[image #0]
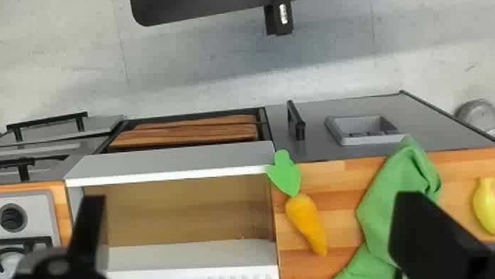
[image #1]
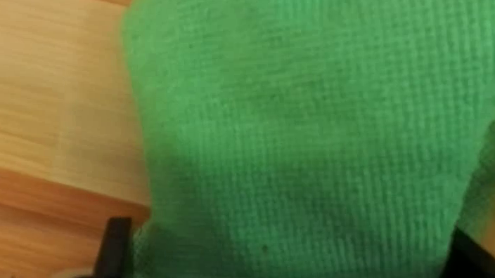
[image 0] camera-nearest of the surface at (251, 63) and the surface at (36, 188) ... the surface at (36, 188)
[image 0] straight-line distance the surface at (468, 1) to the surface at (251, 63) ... 52 cm
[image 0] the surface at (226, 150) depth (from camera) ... 95 cm
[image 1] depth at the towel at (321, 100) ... 14 cm
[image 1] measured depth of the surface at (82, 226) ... 17 cm
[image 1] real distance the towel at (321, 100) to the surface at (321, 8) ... 2 cm
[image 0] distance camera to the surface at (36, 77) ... 142 cm
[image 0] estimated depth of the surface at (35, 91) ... 142 cm
